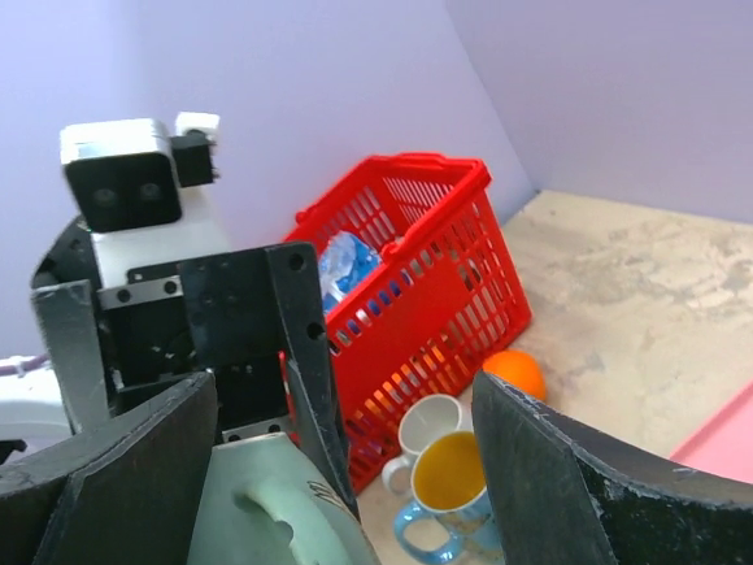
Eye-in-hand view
Is the separation between the mug seen at 448,473 and the tool tip below 91 centimetres? Yes or no? yes
Is the separation between the pink tray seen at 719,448 and the tool tip below 30 centimetres? Yes or no? no
